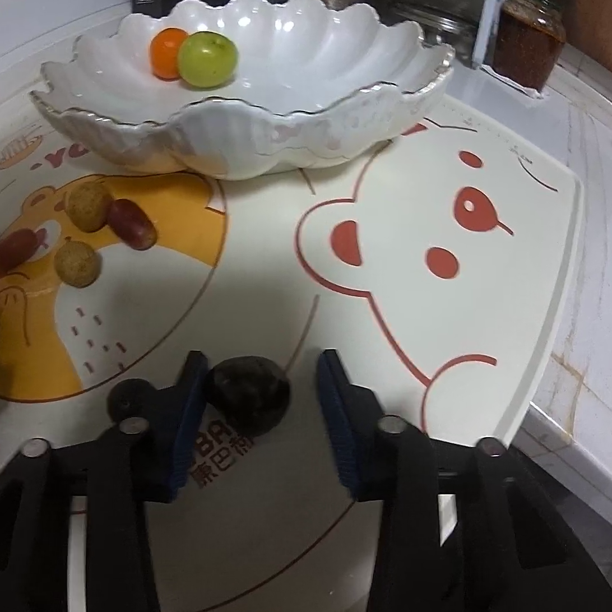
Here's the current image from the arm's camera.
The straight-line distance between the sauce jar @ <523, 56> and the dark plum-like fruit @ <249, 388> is 50 centimeters.
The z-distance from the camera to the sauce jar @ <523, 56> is 29 centimeters.
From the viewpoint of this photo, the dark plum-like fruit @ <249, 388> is 11 centimeters away.
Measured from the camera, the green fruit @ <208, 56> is 22 centimeters away.
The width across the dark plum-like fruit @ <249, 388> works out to 3 centimeters.
